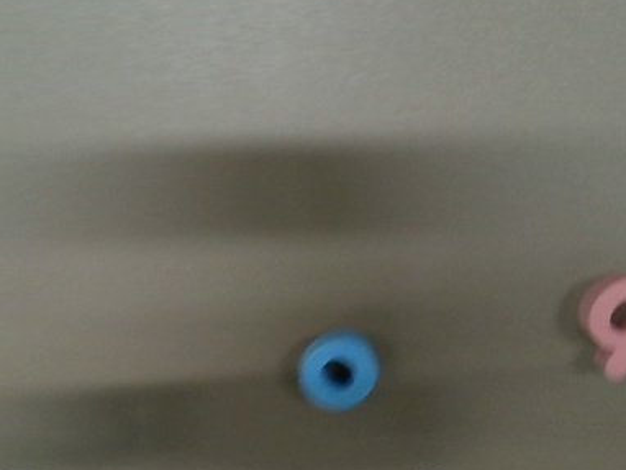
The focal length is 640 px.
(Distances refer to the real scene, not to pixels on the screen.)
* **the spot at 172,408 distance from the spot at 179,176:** 0.081m
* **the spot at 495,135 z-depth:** 0.203m
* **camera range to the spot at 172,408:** 0.215m
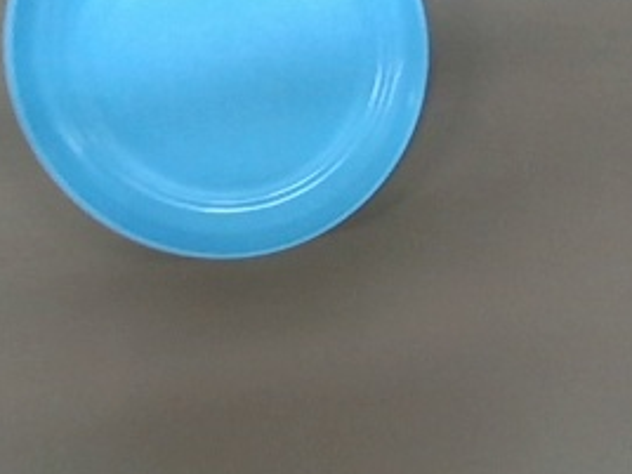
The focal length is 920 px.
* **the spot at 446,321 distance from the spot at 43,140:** 0.233m
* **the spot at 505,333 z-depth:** 0.509m
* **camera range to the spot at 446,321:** 0.505m
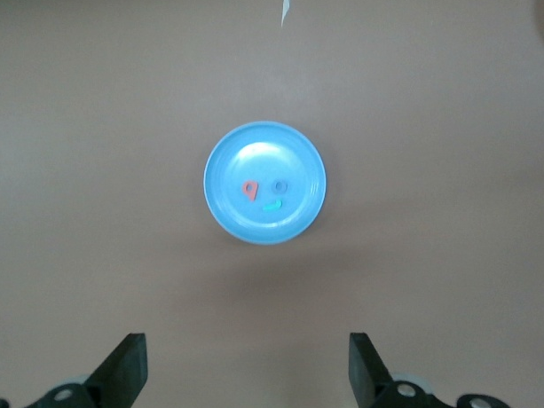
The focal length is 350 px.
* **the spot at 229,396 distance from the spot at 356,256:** 0.361m
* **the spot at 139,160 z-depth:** 0.577m
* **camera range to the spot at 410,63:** 0.543m
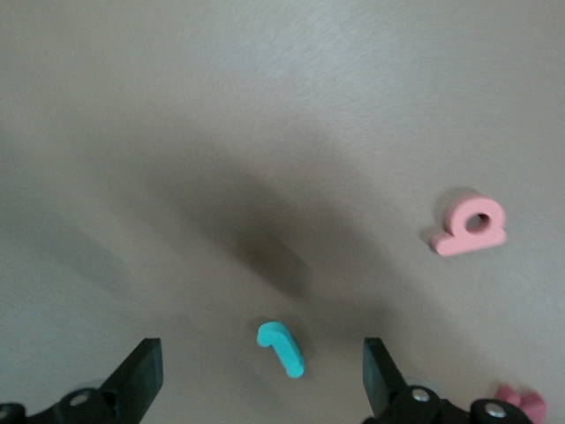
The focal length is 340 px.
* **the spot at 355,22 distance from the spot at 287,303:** 0.135m
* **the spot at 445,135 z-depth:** 0.153m
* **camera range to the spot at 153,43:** 0.145m
